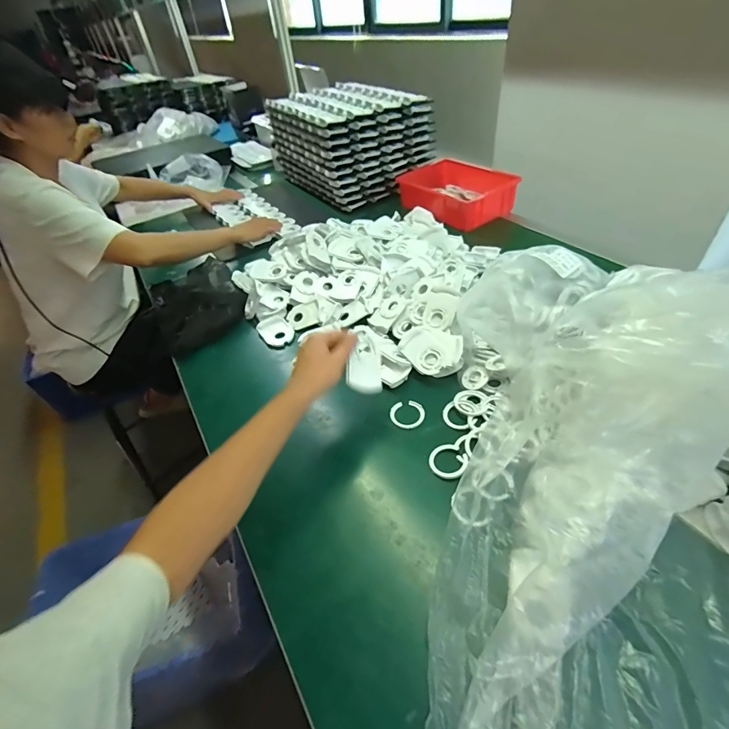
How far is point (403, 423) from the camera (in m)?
0.609
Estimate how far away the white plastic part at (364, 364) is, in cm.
57.0
